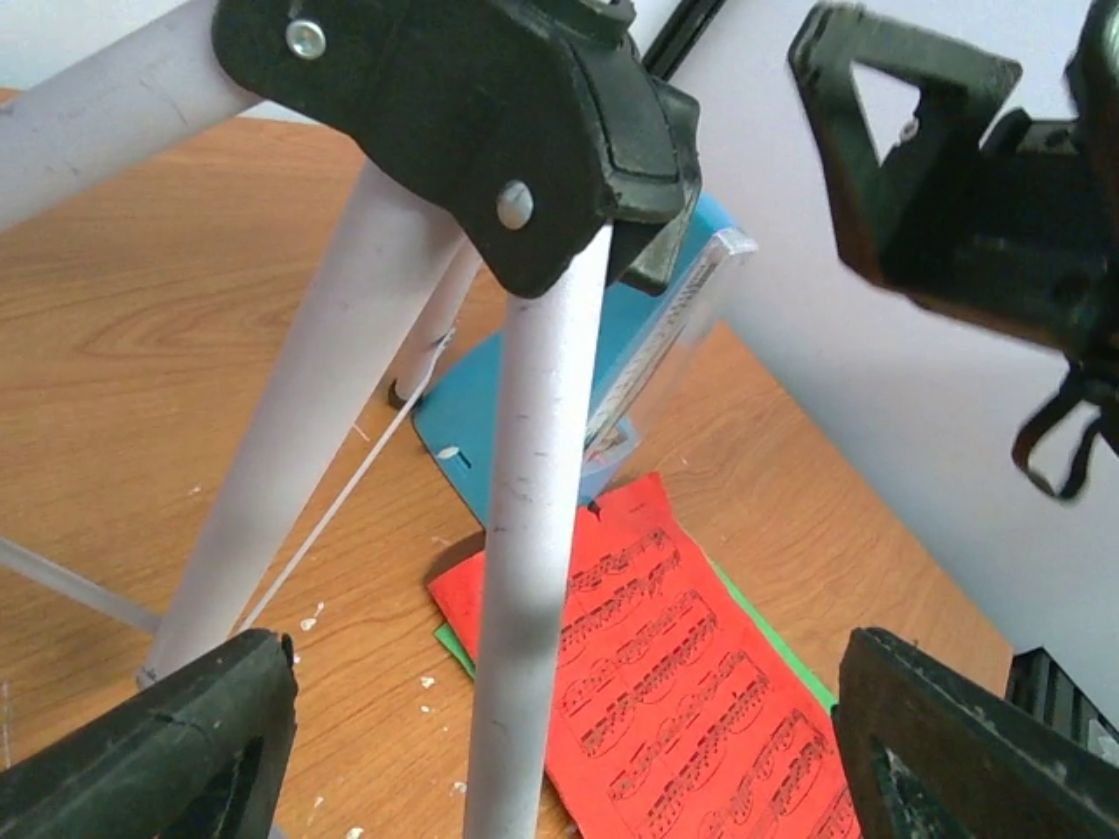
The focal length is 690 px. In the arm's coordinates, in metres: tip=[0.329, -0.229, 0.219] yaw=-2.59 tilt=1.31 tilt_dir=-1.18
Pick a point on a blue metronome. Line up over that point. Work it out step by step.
Blue metronome: at (464, 416)
Where the gripper would land: (492, 726)
Error right in the picture ≈ 0.040 m (measured in the arm's xy plane; from this camera angle, the point appears left of the landing spot)
Error up in the picture ≈ 0.237 m
Picture right, in the arm's axes = (cos(yaw), sin(yaw)) = (cos(-2.59), sin(-2.59)) = (-0.852, -0.524)
Picture up, in the arm's axes = (-sin(yaw), cos(yaw)) = (0.524, -0.852)
Move = error right · picture right + error up · picture up = 0.040 · (-0.852, -0.524) + 0.237 · (0.524, -0.852) = (0.090, -0.223) m
New position = tip + move = (0.329, -0.229) + (0.090, -0.223) = (0.419, -0.452) m
Distance to move = √(0.090² + (-0.223)²) = 0.240 m
Lined up before moving (within 0.02 m)? 0.240 ≥ 0.02, so no
